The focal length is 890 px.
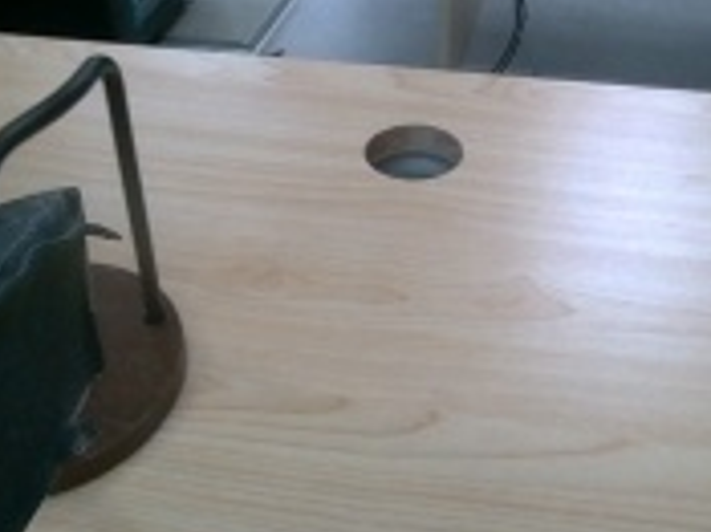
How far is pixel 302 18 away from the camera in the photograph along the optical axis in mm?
2014

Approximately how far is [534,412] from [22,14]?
57.54 inches

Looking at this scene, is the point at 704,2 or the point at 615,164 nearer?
the point at 615,164

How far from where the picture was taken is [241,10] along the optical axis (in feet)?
6.719

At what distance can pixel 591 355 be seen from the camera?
0.338 metres

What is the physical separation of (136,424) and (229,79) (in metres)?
0.256

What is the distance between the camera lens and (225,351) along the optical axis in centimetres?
34.6

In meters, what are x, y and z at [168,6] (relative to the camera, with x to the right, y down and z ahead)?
(-0.412, -0.575, 1.914)

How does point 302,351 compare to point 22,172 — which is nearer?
point 302,351

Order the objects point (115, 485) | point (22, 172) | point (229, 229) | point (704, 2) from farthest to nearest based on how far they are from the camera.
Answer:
point (704, 2), point (22, 172), point (229, 229), point (115, 485)

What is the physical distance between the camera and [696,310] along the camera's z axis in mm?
353

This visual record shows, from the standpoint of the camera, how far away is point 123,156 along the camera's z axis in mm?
295

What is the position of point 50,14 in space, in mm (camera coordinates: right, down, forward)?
(-542, -450, 1549)

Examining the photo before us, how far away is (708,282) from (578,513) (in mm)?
130

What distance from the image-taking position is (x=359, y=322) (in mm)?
355

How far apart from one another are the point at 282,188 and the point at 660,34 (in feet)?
5.667

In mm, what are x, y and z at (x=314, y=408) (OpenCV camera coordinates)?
(-14, 50, 324)

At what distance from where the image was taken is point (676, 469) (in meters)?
0.298

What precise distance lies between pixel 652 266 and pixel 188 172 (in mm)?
222

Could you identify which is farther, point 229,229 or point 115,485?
point 229,229

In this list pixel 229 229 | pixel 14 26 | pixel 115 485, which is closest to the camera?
pixel 115 485

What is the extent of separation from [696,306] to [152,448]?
0.216m

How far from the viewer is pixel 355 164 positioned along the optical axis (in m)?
0.436
